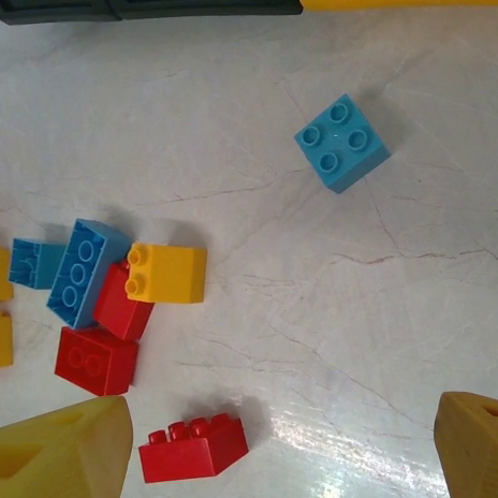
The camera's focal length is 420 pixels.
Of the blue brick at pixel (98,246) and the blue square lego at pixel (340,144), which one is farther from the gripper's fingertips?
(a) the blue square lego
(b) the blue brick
(b) the blue brick

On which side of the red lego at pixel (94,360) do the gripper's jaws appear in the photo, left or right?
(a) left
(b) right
(b) right

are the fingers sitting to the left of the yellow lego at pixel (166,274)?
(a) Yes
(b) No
(b) No

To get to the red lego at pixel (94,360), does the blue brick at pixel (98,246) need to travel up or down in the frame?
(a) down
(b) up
(a) down

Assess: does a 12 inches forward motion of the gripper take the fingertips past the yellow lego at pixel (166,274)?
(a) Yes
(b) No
(a) Yes

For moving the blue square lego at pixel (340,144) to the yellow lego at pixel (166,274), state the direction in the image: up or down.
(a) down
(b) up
(a) down

